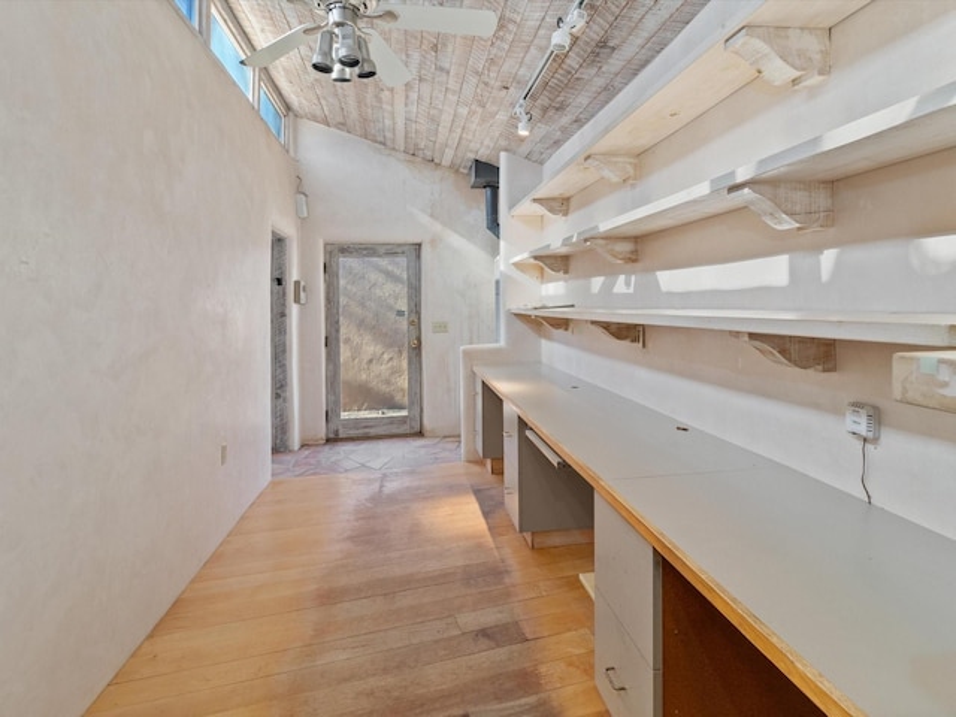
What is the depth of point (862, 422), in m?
1.241
